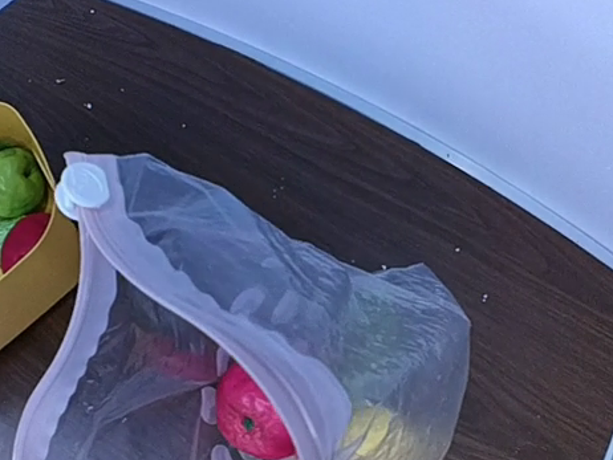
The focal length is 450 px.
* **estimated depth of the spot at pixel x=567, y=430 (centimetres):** 38
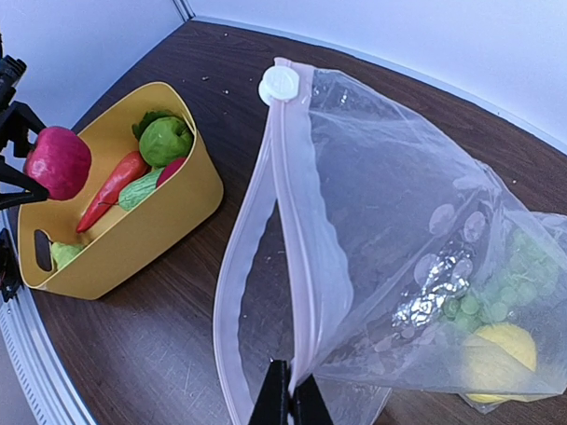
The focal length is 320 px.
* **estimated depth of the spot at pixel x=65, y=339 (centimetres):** 39
